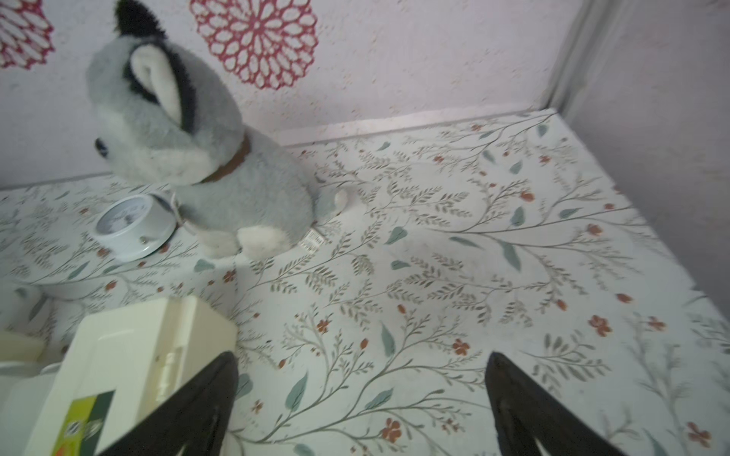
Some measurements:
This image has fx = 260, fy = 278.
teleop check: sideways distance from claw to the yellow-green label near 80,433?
Approximately 18.2 centimeters left.

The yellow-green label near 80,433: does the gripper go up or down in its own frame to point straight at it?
Shift down.

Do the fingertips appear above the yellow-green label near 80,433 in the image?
Yes.

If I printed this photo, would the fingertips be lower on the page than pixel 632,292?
Yes.

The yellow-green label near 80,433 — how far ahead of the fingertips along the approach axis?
2.7 centimeters.

